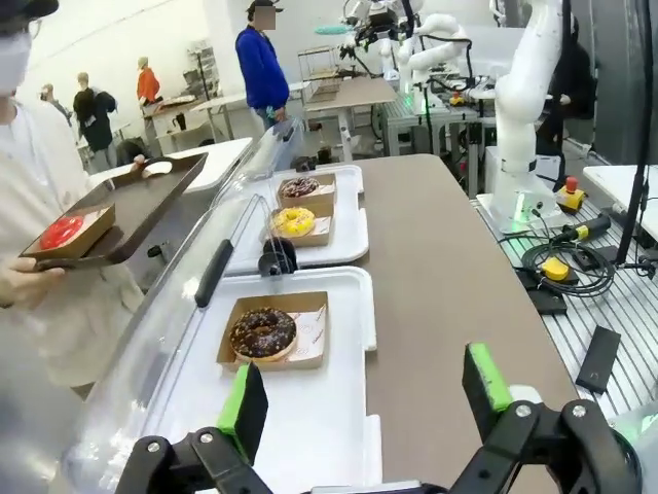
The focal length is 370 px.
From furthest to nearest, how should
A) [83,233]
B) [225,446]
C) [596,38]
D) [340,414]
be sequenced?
[596,38]
[83,233]
[340,414]
[225,446]

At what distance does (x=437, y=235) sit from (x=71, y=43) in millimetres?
5826

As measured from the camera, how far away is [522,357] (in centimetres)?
42.4

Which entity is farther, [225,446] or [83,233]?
[83,233]

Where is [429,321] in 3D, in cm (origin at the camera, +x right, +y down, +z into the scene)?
(14.5, 10.0, 51.2)

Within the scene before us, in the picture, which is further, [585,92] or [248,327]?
[585,92]

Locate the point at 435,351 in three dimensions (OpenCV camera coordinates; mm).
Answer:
(142, 131, 464)

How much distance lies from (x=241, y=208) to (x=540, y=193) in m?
0.83

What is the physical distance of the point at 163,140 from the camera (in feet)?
14.01

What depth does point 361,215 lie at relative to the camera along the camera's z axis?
74.8 cm

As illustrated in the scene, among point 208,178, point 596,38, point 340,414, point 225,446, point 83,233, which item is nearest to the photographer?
point 225,446

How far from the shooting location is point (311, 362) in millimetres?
453

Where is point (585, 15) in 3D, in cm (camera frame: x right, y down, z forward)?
(256.1, -233.7, 249.9)

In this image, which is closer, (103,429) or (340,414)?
(103,429)

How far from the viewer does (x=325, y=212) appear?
2.665 ft

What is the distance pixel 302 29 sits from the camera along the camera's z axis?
12.240 feet

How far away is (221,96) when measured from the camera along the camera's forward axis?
4.04 m

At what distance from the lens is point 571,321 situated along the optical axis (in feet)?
2.05

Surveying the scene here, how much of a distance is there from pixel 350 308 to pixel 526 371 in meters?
0.27

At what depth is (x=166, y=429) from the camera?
40.3 cm

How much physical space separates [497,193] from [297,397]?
82.0 centimetres

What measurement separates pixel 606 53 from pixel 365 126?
3037 mm

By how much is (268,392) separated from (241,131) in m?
4.30
